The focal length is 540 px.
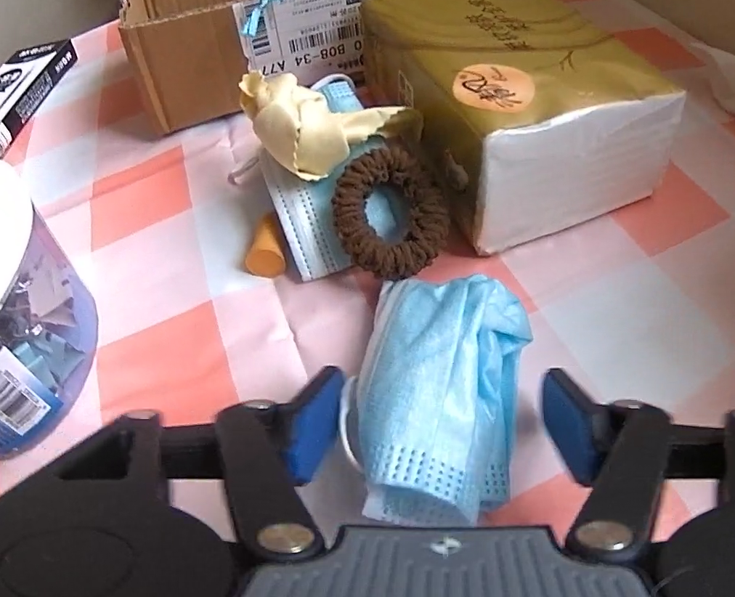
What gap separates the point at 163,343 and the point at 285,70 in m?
0.157

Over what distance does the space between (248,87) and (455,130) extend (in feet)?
0.276

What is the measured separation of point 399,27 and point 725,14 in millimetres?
265

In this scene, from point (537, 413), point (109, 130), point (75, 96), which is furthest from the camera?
point (75, 96)

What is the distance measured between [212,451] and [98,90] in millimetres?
338

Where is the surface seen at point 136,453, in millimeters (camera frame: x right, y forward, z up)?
(-39, 81, -26)

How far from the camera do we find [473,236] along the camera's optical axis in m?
0.199

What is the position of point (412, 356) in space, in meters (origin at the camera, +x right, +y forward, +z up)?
(0.012, 0.139, -0.015)

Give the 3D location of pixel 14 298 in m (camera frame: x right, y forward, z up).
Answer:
(-0.119, 0.153, -0.003)

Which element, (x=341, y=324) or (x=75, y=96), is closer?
(x=341, y=324)

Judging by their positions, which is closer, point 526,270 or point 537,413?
point 537,413

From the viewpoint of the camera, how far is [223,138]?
274 millimetres

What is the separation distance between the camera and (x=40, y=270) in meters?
0.169

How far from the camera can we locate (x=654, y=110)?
0.176m

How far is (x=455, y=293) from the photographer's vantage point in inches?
5.89

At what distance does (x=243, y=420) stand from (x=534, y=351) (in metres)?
0.117

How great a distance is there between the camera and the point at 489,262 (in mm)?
207

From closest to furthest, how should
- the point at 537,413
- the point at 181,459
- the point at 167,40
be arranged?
1. the point at 181,459
2. the point at 537,413
3. the point at 167,40

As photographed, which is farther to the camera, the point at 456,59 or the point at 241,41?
the point at 241,41

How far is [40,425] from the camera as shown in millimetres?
175

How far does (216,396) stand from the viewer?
7.24 inches

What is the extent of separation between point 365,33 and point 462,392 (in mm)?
195

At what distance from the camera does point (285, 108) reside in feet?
0.623
